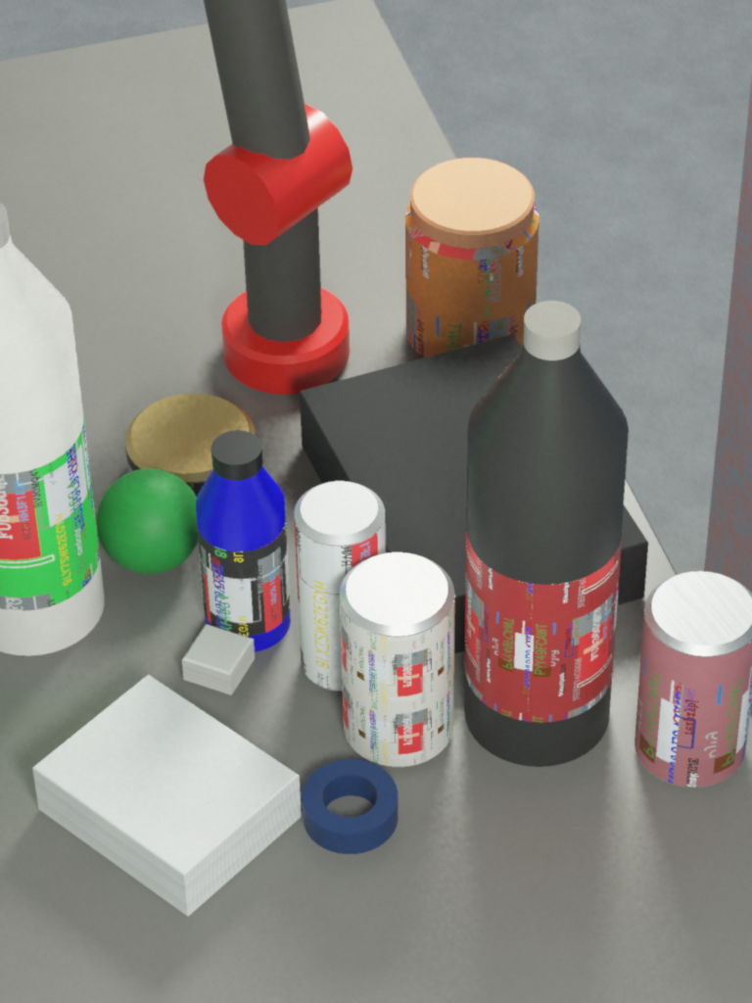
Question: Work out whether the point at column 47, row 240 or the can at column 398, row 659 is the more distant one.
Answer: The point at column 47, row 240

Question: Depth reading at the bottle at column 243, row 544?
Answer: 1.68 m

Question: does the ball at column 148, row 521 exceed 4.2 m in distance from the camera
Answer yes or no.
Answer: No

Question: Measure the bottle at column 243, row 544 to the point at column 315, row 446, straight line.
Answer: 0.18 m

Question: Which of the box at column 167, row 793 or the point at column 472, row 59 is the shorter distance from the camera?
Answer: The box at column 167, row 793

Question: Which of the point at column 524, row 364 or the point at column 315, row 446 is the shorter distance from the camera?
Answer: The point at column 524, row 364

